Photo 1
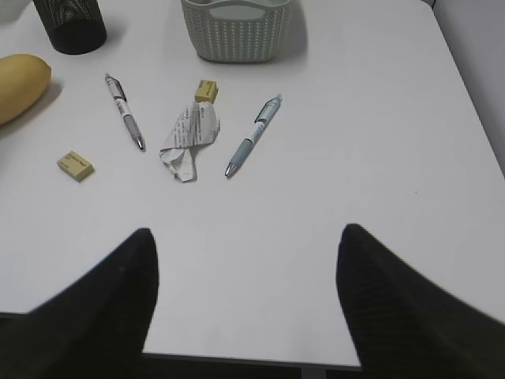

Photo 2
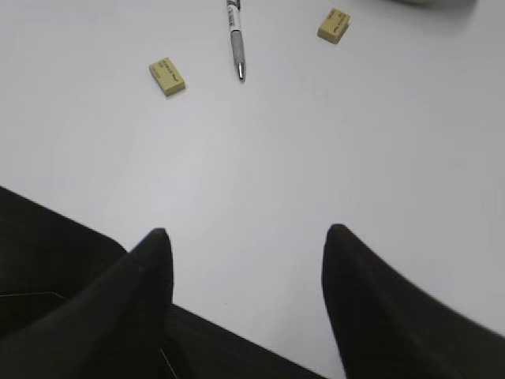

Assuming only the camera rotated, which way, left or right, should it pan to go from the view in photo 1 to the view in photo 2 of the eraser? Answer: left
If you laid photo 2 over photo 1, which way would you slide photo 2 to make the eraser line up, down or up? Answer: down
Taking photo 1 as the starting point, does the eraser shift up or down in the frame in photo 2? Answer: up
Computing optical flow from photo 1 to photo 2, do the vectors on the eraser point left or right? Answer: right
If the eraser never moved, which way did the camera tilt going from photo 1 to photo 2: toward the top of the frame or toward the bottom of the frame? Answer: toward the bottom of the frame
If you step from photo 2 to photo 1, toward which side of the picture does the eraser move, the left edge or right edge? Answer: left edge
